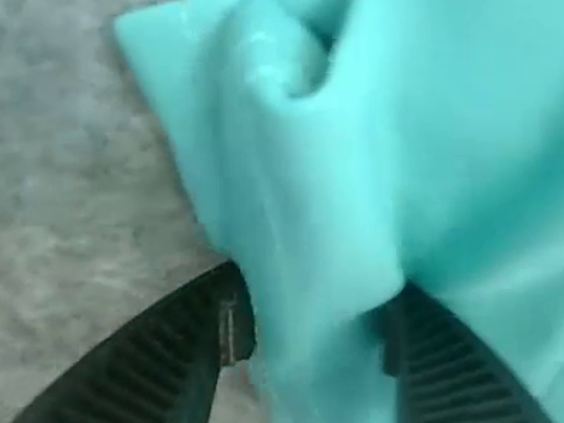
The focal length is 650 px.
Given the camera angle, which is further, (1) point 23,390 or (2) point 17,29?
(1) point 23,390

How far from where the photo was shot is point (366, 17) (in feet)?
0.270

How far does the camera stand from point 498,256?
4.21 inches

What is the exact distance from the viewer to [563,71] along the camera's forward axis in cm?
8.7

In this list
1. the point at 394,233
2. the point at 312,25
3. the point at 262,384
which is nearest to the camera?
the point at 312,25

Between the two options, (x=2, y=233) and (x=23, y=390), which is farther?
(x=23, y=390)

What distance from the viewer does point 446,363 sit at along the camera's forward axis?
0.325 feet

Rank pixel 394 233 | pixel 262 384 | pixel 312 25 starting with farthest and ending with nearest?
1. pixel 262 384
2. pixel 394 233
3. pixel 312 25

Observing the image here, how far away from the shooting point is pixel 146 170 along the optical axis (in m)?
0.107

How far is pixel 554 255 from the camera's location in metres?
0.104

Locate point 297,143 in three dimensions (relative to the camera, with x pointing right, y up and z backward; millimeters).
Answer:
(2, 9, -88)

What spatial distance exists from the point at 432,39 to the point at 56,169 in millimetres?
64

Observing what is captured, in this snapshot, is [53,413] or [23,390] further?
[23,390]

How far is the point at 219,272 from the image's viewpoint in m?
0.115

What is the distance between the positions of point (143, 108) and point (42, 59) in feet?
0.052

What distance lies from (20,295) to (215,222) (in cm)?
4.6

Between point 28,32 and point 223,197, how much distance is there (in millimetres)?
38

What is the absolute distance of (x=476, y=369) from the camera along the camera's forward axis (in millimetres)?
98

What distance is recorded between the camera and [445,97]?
90mm

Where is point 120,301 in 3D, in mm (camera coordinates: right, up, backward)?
(-31, -17, -128)

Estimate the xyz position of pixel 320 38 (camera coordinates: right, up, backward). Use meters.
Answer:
(0.005, 0.023, -0.085)

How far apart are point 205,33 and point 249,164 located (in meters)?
0.020

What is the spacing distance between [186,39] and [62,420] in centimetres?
5.4
